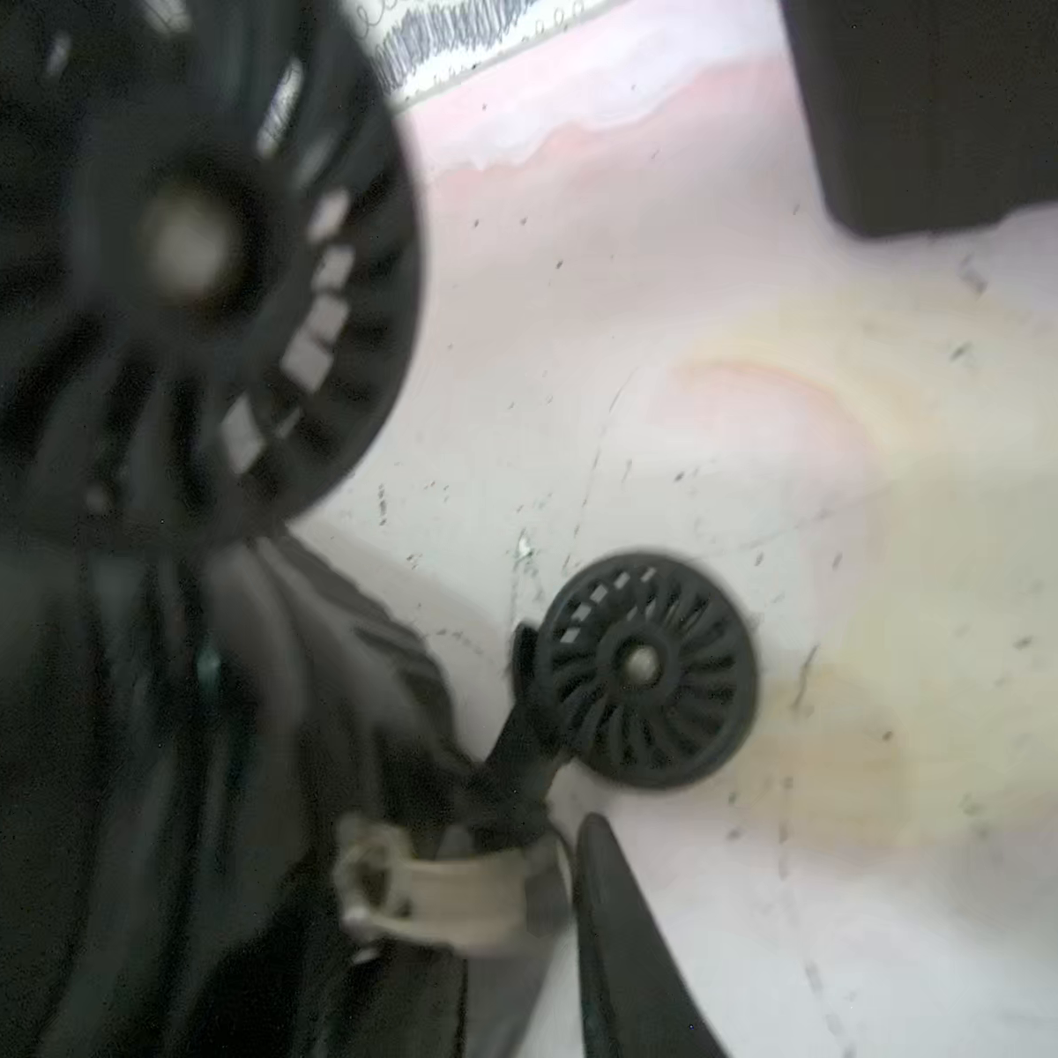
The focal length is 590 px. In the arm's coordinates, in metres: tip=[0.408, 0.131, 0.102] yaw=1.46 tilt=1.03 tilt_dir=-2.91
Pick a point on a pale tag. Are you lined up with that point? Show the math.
Pale tag: at (449, 900)
Spot straight below the gripper: (667, 856)
Error right in the image ≈ 0.002 m
Error up in the image ≈ -0.005 m
Image right, in the arm's axes = (cos(yaw), sin(yaw)) = (cos(1.46), sin(1.46)) = (0.111, 0.994)
Image up, in the arm's axes = (-sin(yaw), cos(yaw)) = (-0.994, 0.111)
Move = error right × image right + error up × image up = 0.002 × (0.111, 0.994) + (-0.005) × (-0.994, 0.111) = (0.005, 0.001) m
Target = tip + move = (0.408, 0.131) + (0.005, 0.001) = (0.413, 0.132) m
Length of the move = √(0.005² + 0.001²) = 0.005 m
Lined up (within 0.02 m)? 0.005 < 0.02, so yes
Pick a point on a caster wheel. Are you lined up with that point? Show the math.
Caster wheel: at (649, 667)
Spot straight below the gripper: (667, 856)
Error right in the image ≈ 0.007 m (as if seen from straight overhead; perspective puts the point's pixel left of the landing spot)
Error up in the image ≈ 0.041 m
Image right, in the arm's axes = (cos(yaw), sin(yaw)) = (cos(1.46), sin(1.46)) = (0.111, 0.994)
Image up, in the arm's axes = (-sin(yaw), cos(yaw)) = (-0.994, 0.111)
Move = error right × image right + error up × image up = 0.007 × (0.111, 0.994) + 0.041 × (-0.994, 0.111) = (-0.040, 0.012) m
Target = tip + move = (0.408, 0.131) + (-0.040, 0.012) = (0.368, 0.143) m
Length of the move = √((-0.040)² + 0.012²) = 0.042 m
Lined up (within 0.02 m)? 0.042 ≥ 0.02, so no
